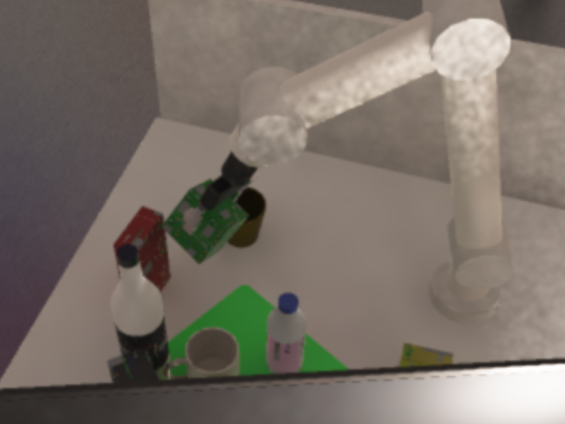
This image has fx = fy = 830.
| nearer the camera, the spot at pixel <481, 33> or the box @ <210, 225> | The spot at pixel <481, 33>. |
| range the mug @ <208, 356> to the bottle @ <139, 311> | 0.22 m. |
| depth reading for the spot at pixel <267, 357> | 1.32 m. |
